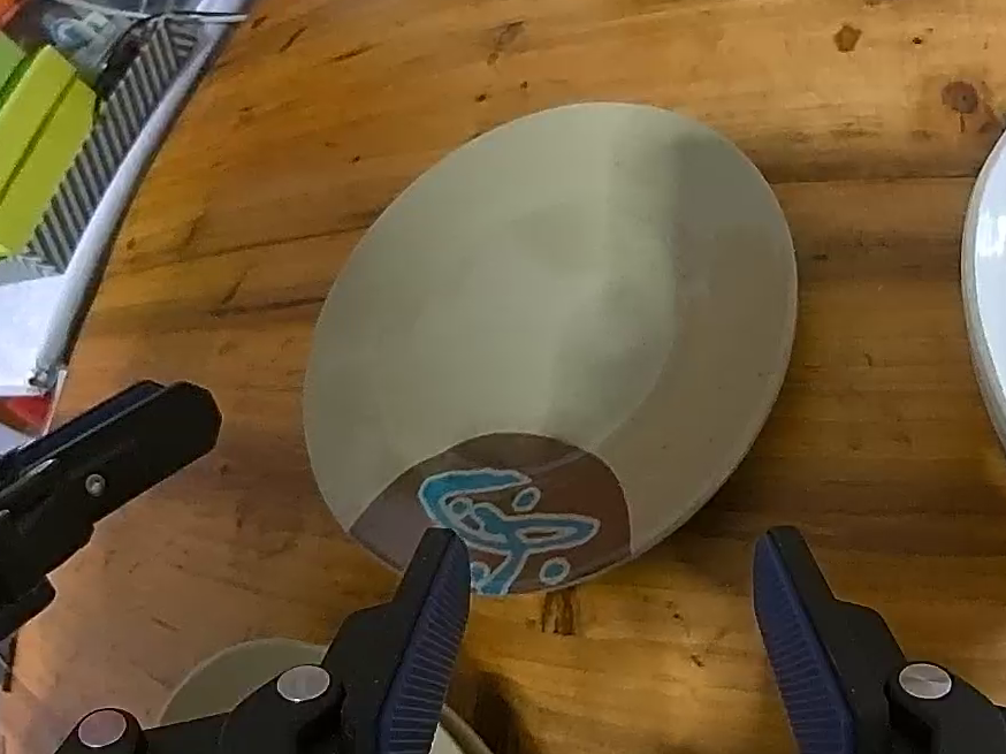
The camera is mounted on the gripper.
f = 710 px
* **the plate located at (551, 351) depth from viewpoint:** 0.19 m.
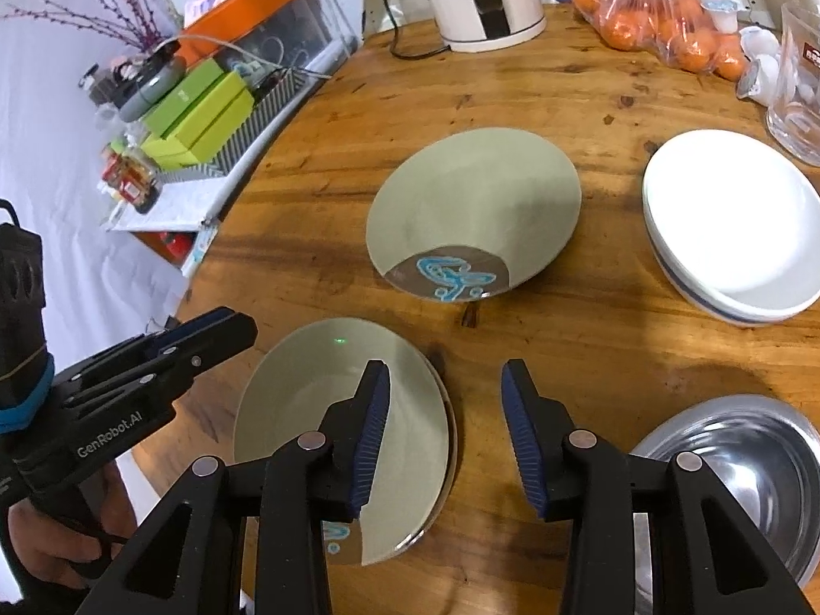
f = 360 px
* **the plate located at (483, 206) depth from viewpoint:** 0.24 m.
